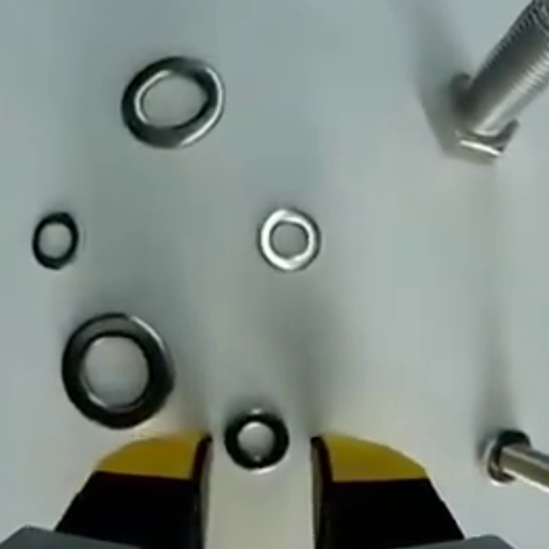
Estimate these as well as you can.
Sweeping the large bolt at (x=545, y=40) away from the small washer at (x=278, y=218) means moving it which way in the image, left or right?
right
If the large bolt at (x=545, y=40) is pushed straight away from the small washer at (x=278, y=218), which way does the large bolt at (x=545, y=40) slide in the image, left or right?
right
